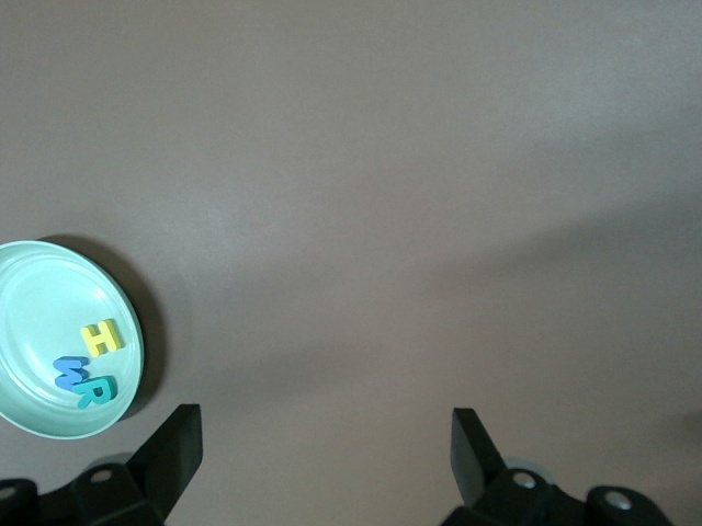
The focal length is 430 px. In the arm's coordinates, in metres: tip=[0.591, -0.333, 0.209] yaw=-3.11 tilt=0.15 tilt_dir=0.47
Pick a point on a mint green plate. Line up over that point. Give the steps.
Mint green plate: at (55, 293)
Going straight down, the gripper lands at: (377, 300)
Gap right in the picture ≈ -0.318 m
Gap up in the picture ≈ 0.004 m
Picture right, in the arm's axes = (cos(yaw), sin(yaw)) = (cos(-3.11), sin(-3.11)) = (-1.000, -0.032)
Picture up, in the arm's axes = (-sin(yaw), cos(yaw)) = (0.032, -1.000)
Move = gap right * picture right + gap up * picture up = -0.318 * (-1.000, -0.032) + 0.004 * (0.032, -1.000) = (0.318, 0.006) m
Goal = tip + move = (0.591, -0.333) + (0.318, 0.006) = (0.909, -0.327) m
Distance to move = sqrt(0.318^2 + 0.006^2) = 0.318 m
Lined up before moving (within 0.02 m)? 0.318 >= 0.02, so no
